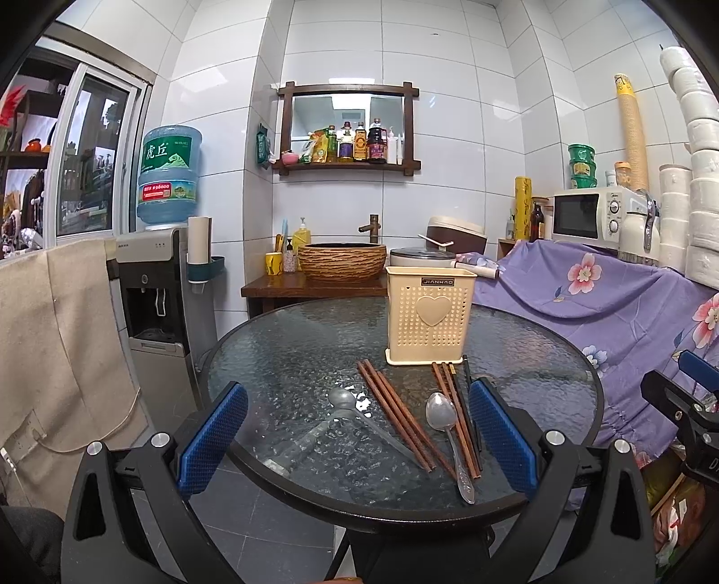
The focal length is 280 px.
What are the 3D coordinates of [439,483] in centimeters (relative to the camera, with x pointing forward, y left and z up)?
(21.3, -7.6, -17.2)

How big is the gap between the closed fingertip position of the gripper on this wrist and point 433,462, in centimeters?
18.4

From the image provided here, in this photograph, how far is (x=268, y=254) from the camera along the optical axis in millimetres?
1278

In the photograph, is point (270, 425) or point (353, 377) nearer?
point (270, 425)

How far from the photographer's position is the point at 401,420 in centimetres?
30.6

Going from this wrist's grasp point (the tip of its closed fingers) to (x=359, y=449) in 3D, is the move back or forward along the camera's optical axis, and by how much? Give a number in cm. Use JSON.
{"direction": "forward", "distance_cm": 13.4}

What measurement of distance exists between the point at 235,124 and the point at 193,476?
125.4 cm

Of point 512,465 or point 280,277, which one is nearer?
point 512,465

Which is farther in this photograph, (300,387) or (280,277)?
(280,277)

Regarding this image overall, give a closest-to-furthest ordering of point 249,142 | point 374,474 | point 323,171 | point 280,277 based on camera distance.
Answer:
point 374,474 < point 249,142 < point 280,277 < point 323,171

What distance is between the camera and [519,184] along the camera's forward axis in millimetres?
1208

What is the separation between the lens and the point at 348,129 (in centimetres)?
122.4

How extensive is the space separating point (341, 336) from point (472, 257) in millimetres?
763

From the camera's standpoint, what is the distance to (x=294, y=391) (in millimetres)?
371

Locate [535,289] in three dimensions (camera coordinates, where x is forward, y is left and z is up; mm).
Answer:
(922, -692, 49)

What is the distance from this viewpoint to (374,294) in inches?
40.46

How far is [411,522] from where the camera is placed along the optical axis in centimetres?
16.8

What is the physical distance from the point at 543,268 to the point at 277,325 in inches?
41.65

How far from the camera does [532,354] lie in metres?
0.470

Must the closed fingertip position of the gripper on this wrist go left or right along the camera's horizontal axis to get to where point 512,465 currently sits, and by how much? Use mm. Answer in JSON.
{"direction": "right", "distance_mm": 51}

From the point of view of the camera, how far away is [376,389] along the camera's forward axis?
372 millimetres

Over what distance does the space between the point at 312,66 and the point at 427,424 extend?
1.788 meters

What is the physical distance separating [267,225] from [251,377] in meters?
1.094

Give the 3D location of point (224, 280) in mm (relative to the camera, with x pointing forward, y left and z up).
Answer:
(1075, 570, 94)

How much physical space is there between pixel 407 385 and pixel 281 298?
79.1cm

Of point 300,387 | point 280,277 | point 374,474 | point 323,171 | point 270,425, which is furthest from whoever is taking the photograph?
point 323,171

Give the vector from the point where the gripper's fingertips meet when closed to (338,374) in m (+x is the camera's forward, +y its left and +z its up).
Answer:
(0.291, 0.032, -0.079)
